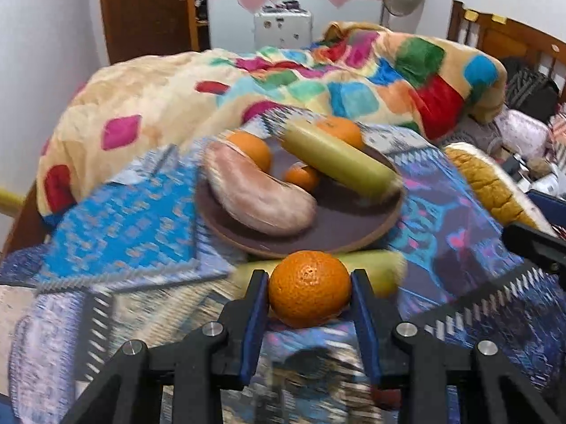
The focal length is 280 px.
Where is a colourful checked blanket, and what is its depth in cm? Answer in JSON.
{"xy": [292, 86], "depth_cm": 59.6}
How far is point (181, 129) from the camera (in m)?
0.460
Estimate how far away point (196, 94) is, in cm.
51.4
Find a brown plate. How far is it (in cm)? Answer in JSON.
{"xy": [337, 228], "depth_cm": 22.8}
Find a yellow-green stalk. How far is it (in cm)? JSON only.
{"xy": [337, 164], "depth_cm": 22.7}
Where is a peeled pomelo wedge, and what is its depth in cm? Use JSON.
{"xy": [256, 197], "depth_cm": 20.5}
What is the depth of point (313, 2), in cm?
160.7
